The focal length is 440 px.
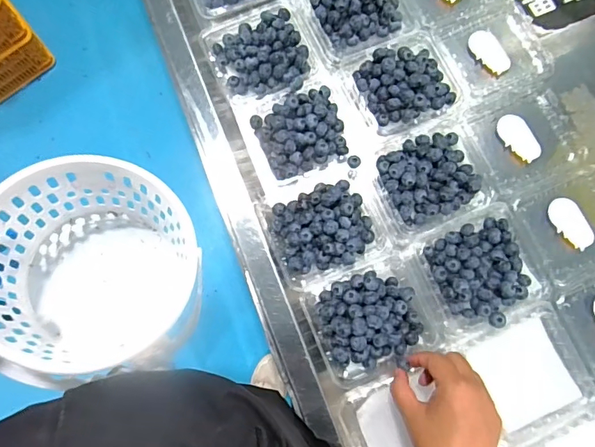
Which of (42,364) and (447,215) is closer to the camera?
(42,364)

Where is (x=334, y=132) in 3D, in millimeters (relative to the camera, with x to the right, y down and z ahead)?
(45, -108, 528)

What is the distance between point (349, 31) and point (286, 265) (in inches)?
11.79

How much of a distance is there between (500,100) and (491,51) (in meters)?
0.074

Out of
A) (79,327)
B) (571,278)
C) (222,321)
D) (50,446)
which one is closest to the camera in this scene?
(50,446)

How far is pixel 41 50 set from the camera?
1487mm

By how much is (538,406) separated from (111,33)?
1711 millimetres

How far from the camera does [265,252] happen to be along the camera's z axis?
49.9cm

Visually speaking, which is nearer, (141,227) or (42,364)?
(42,364)

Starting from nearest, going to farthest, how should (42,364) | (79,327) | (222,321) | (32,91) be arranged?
(42,364), (79,327), (222,321), (32,91)

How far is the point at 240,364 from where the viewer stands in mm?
1275

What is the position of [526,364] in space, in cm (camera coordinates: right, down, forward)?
(27.4, 16.8, 52.9)

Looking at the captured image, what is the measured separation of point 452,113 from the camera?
538 millimetres

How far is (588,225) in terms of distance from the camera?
0.519 metres

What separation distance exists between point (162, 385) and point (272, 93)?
352 mm

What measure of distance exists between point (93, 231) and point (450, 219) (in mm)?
395

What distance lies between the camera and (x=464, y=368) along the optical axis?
42.2 centimetres

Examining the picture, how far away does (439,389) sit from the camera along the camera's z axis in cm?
39.5

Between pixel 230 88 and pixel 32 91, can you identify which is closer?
pixel 230 88

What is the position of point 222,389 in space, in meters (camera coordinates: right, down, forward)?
(-0.060, 0.132, 0.351)

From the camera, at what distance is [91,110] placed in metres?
1.508

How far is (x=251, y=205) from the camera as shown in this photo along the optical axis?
516mm

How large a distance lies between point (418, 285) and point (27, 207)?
403mm
